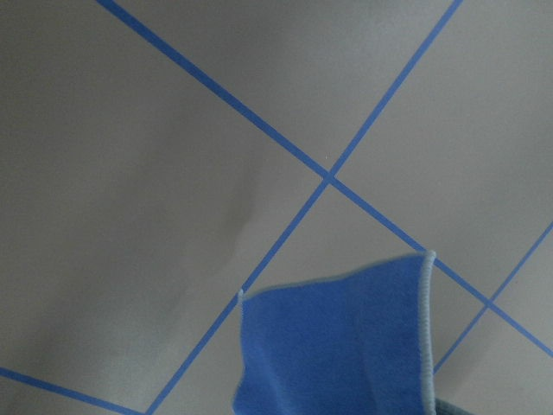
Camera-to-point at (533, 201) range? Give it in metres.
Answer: about 0.631 meters
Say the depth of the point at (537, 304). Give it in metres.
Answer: about 0.717 meters
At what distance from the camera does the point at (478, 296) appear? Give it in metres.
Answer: about 0.658 meters
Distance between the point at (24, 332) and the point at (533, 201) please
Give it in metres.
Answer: about 0.723 meters
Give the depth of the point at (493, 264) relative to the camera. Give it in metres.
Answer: about 0.646 meters
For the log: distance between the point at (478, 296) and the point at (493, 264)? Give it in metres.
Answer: about 0.059 meters
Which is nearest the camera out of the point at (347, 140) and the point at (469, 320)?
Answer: the point at (347, 140)
